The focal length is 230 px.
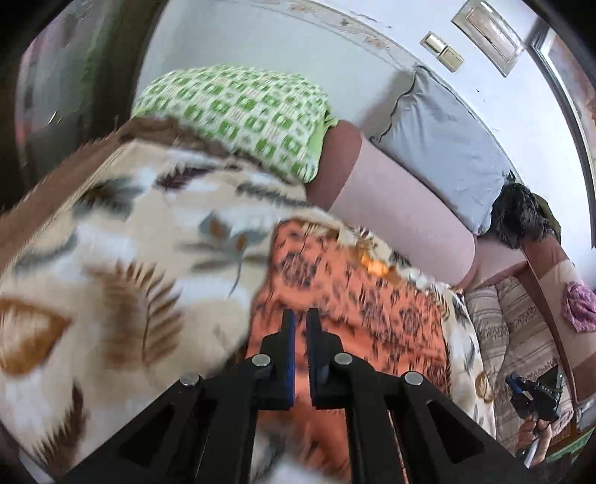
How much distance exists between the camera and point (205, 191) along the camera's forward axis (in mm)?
413

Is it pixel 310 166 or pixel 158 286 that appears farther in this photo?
pixel 310 166

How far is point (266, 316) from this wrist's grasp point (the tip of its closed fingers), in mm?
189

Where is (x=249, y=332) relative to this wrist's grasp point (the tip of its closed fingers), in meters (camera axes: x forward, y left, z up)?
(0.161, 0.064, -0.069)

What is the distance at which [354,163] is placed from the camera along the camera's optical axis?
58.8cm

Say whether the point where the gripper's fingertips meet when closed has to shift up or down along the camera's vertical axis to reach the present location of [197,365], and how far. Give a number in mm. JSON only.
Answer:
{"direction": "down", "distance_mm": 91}

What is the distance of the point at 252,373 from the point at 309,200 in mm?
599

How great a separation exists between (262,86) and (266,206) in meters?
0.317

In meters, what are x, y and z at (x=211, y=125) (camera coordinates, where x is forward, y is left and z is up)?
(0.423, 0.192, 0.291)

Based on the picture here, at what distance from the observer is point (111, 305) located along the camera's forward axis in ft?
0.678

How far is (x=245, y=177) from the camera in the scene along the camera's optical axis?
1.574ft

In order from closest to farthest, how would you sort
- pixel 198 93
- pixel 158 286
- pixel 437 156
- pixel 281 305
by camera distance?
1. pixel 158 286
2. pixel 281 305
3. pixel 198 93
4. pixel 437 156

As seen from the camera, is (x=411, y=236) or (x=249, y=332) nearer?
(x=249, y=332)

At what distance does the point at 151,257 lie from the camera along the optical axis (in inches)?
11.05

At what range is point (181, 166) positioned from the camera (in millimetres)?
413

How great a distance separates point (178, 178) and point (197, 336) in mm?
320

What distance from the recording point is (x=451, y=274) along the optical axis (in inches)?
29.15

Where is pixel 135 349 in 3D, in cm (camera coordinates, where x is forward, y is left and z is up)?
(19.4, 18.1, -10.5)

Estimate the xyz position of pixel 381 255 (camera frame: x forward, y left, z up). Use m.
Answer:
(0.603, -0.234, 0.002)

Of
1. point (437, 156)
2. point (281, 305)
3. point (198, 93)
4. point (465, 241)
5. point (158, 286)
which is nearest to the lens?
point (158, 286)

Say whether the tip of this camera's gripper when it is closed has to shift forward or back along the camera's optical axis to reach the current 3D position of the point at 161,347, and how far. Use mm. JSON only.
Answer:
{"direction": "forward", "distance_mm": 83}

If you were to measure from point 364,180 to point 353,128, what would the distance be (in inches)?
8.84

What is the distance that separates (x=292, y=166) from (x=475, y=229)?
0.819m

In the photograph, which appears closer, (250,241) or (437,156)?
(250,241)

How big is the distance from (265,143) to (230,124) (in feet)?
0.310

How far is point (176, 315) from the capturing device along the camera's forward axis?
24.9 cm

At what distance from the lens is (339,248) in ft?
1.686
